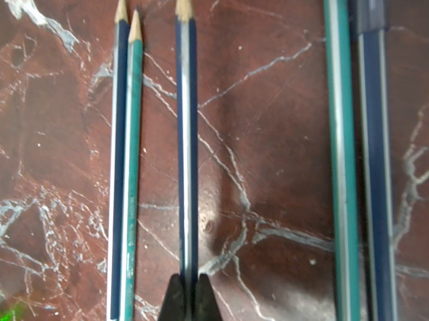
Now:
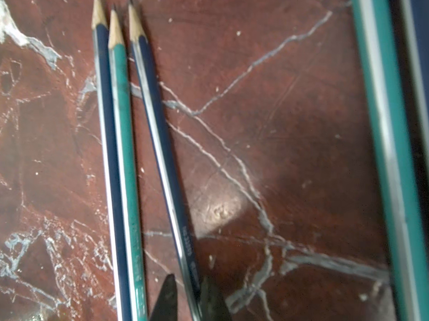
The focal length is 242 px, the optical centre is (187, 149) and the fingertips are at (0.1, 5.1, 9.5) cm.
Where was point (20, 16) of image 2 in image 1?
out of view
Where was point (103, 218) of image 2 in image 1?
[102, 190]
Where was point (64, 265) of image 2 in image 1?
[56, 232]
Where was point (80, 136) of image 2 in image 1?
[88, 114]
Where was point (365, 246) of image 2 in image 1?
[317, 222]
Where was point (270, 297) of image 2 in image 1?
[242, 262]
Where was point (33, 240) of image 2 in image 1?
[26, 207]
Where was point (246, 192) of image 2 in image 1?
[232, 176]
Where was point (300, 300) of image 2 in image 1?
[265, 264]
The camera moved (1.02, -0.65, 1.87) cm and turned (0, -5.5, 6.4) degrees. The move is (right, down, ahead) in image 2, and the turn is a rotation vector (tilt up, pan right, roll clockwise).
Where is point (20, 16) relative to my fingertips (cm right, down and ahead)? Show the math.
In image 1: out of view, so can't triangulate
Depth by eye ≈ 13.2 cm
Right of the camera ≈ -9.2 cm
Down from the camera ≈ -6.8 cm
From the fingertips = (right, down, depth) - fingertips = (-9.2, -6.8, 13.2) - (0.1, 5.1, 9.5) = (-9.3, -11.9, 3.7) cm
Would closing now pinch that exact spot? no
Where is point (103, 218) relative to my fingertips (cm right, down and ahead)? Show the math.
In image 1: (102, 190)
Lens distortion: small
With the camera's turn undone = (102, 190) rotated by (0, 5.5, -6.4) degrees = (132, 197)
Disparity in x = 132 - 103 = 29 px
Pixels from centre = 132 - 187 = -55 px
Depth = (focal length × move right - pixels from centre × move ahead) / disparity = (242 × 1.02 - (-55) × 1.87) / 29 = (246.84 - (-102.85)) / 29 = 349.69 / 29 = 12.1 cm
Right of the camera ≈ -4.2 cm
Down from the camera ≈ 3.2 cm
From the fingertips = (right, down, depth) - fingertips = (-4.2, 3.2, 12.1) - (0.1, 5.1, 9.5) = (-4.3, -1.9, 2.6) cm
Would closing now pinch that exact spot? no
